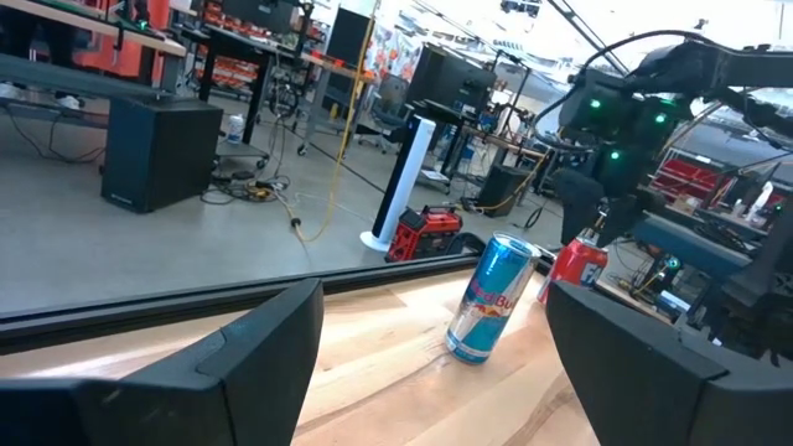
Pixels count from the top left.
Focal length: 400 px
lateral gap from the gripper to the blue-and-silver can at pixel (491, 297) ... 8 centimetres right
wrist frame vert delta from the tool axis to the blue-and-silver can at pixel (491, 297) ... 14 centimetres down
